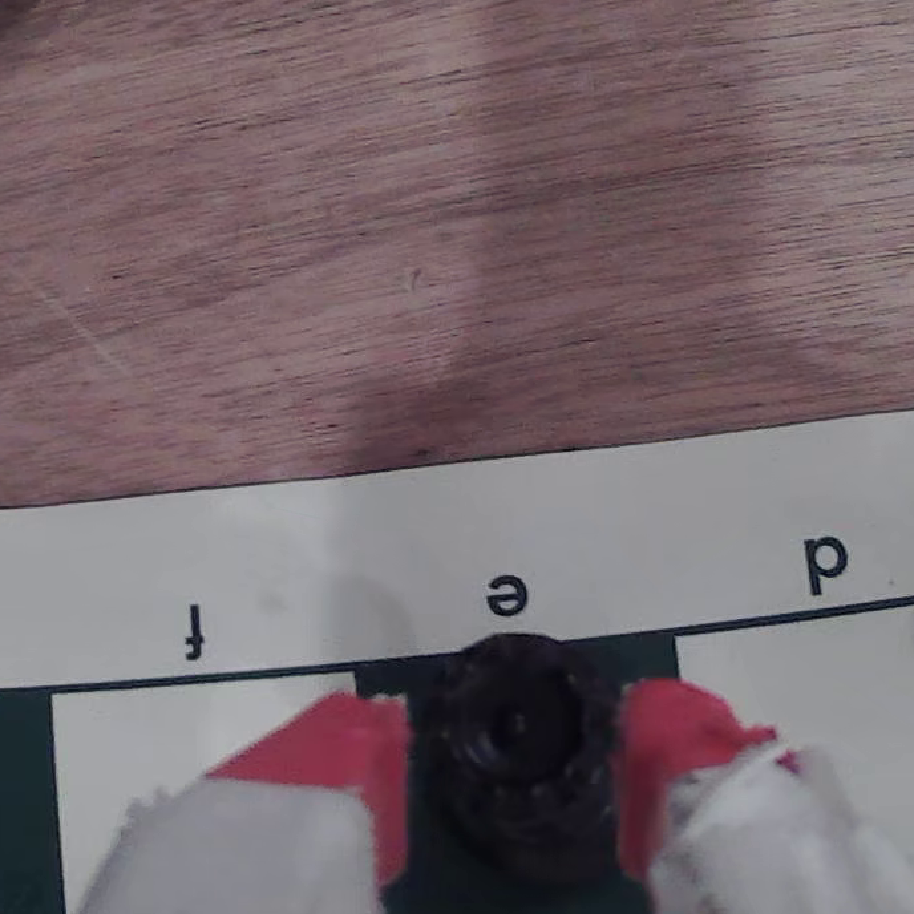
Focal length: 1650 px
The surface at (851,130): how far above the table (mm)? 0
